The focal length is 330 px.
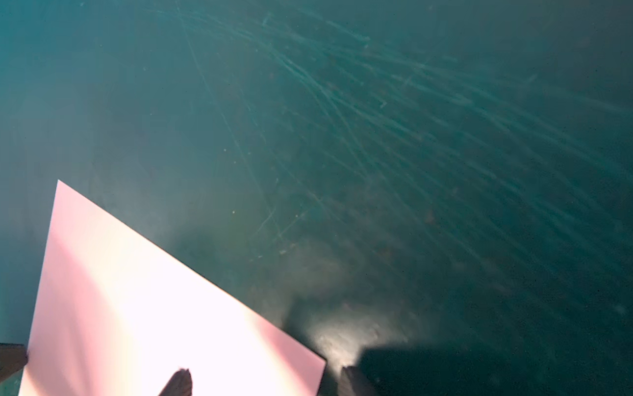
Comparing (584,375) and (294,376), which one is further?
(294,376)

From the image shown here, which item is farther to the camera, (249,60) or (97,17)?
(97,17)

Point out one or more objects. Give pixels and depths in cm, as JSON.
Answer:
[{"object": "paper", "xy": [145, 314], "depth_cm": 13.6}]

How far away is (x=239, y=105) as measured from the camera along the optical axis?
118mm

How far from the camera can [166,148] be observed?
135 mm

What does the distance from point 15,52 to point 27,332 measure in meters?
0.200

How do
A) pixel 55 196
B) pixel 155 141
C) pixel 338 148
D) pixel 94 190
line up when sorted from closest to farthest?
pixel 338 148 → pixel 155 141 → pixel 94 190 → pixel 55 196

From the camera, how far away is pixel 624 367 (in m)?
0.073

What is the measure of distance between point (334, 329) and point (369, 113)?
0.059 metres

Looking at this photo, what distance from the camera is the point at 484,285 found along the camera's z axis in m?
0.083

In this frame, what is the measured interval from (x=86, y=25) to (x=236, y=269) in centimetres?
17.0

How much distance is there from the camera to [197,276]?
0.123m

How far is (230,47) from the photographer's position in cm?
12.1

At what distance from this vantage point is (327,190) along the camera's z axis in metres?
0.101

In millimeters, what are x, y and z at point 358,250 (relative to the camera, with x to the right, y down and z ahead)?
(11, 14, 96)

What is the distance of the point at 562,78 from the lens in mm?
79

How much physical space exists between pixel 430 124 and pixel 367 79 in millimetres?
21

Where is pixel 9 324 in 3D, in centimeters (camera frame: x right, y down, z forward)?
(-22.5, 8.7, 20.8)
